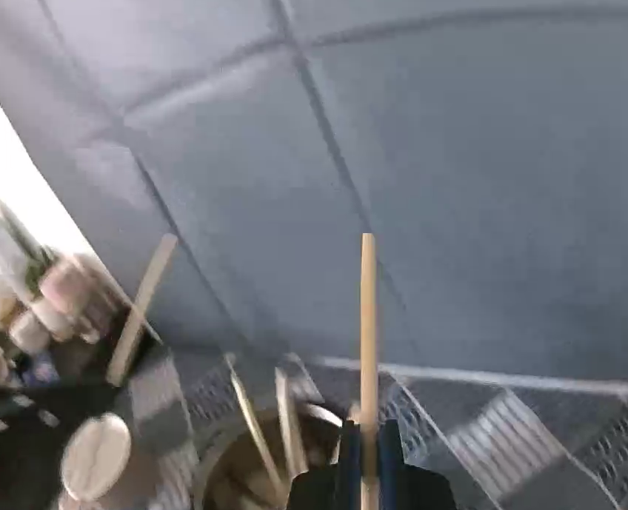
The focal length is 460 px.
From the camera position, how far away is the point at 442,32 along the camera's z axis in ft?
0.689

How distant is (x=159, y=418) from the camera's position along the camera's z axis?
1.634 feet

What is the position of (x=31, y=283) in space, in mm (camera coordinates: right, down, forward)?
(-415, 25, 574)

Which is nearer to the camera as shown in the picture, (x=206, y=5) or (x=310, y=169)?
(x=206, y=5)

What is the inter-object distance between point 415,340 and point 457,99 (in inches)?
8.94

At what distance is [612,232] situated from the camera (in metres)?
0.235

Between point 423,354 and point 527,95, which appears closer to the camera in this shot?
point 527,95

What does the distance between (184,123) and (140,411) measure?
36.8cm

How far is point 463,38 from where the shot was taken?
0.679 feet

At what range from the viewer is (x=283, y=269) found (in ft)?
1.295

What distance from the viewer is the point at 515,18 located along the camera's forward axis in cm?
18.8

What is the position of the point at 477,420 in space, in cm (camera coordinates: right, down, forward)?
(14.2, 14.2, 35.9)

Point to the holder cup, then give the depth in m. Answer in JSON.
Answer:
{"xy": [221, 490], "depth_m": 0.229}

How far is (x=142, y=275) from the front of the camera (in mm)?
514

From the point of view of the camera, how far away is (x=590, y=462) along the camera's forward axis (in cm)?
28.4

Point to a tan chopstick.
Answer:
[369,334]

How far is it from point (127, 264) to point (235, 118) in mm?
286

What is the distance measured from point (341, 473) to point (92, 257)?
0.538 meters

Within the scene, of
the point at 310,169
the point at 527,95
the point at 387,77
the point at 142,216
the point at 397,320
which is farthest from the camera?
the point at 142,216
